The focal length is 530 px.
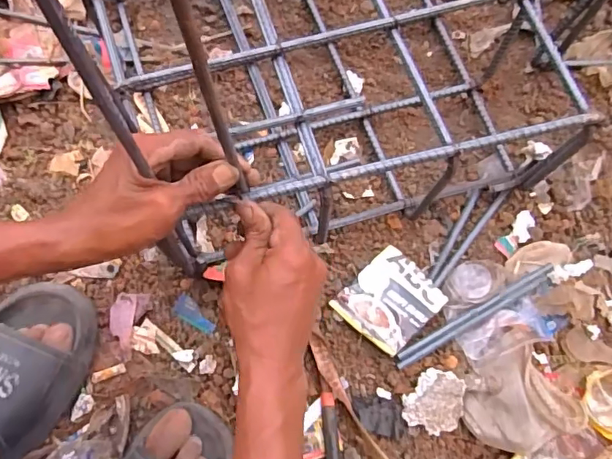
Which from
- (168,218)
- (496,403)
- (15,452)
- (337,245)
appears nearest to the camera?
(168,218)

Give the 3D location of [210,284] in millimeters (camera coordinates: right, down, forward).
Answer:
(-102, 59, 558)

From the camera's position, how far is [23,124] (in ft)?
2.026

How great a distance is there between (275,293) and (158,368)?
23.2cm

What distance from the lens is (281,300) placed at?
362 millimetres

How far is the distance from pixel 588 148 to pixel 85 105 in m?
0.597

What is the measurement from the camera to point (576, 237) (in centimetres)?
59.4

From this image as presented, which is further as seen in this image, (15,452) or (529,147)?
(529,147)

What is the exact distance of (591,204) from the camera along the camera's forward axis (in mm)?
599

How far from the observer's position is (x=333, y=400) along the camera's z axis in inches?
20.37

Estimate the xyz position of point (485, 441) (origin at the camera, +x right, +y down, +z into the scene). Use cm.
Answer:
(17.2, 20.4, 51.3)

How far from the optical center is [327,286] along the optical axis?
1.842 feet

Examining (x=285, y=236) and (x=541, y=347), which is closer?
(x=285, y=236)

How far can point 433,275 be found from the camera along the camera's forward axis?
1.872 ft

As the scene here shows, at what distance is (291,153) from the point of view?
0.612m

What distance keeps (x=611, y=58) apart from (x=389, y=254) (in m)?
0.368

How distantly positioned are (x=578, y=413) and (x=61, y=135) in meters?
0.626

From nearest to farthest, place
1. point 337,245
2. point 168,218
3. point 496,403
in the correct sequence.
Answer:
1. point 168,218
2. point 496,403
3. point 337,245

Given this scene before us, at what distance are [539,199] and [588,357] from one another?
0.577 feet

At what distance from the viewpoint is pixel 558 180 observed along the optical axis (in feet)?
1.992

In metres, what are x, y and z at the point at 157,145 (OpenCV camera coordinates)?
(-0.101, -0.057, 0.356)

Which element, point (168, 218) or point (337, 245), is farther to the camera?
point (337, 245)

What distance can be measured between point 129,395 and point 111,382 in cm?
2.6
